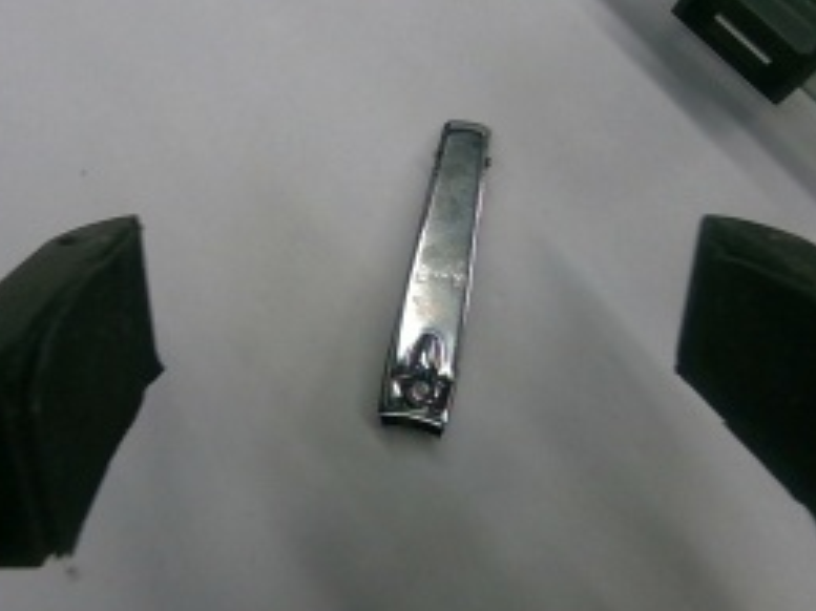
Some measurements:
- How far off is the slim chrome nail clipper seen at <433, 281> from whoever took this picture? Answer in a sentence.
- I'd say 11.9cm.
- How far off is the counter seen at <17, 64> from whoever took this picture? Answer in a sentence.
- I'd say 13.8cm.
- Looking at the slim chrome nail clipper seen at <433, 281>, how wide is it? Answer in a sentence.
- I'd put it at 1.0cm.
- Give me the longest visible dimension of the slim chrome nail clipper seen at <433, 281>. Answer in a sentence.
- I make the slim chrome nail clipper seen at <433, 281> about 5.6cm.
